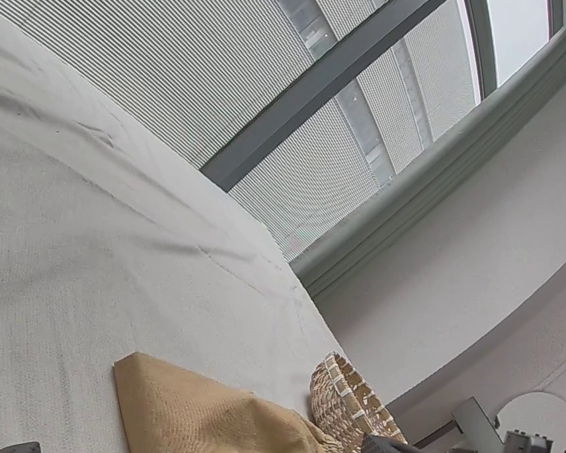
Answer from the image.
Input: Give the 3D distance separating the surface at 383,296 and the surface at 454,178.
Output: 0.82 m
Input: What is the distance between the camera and the surface at 120,284?
Output: 0.32 m
Input: what is distance of the surface at 413,4 to the camera
Output: 1.37 m
Input: distance the surface at 175,443 and the surface at 487,358
Output: 2.38 m
Input: Work out how far the surface at 487,358 is from the camera's viewpoint.
Output: 2.00 m
Input: How far does the camera sit from the surface at 466,186?
Output: 2.11 m
Input: The surface at 175,443 or the surface at 383,296: which one is nearer the camera?
Output: the surface at 175,443
